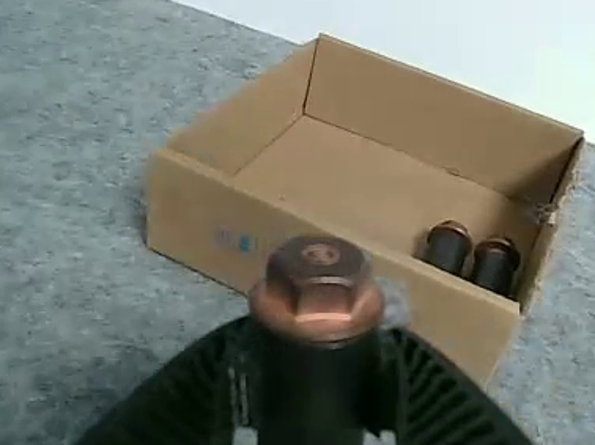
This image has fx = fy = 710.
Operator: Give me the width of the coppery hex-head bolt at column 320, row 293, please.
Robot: About 20 mm, judging by the image.
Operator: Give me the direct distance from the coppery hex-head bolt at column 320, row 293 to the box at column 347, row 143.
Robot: approx 289 mm
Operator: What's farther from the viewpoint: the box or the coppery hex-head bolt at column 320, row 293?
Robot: I'd go with the box.
